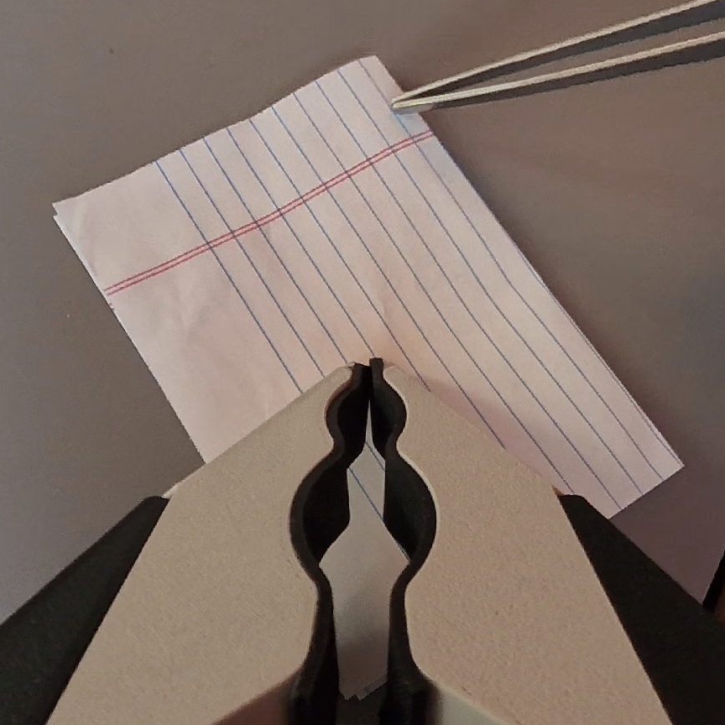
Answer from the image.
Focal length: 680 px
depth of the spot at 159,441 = 0.146 meters
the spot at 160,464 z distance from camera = 0.144 meters
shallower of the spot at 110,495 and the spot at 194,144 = The spot at 110,495
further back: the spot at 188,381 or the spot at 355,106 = The spot at 355,106
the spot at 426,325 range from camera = 0.163 meters
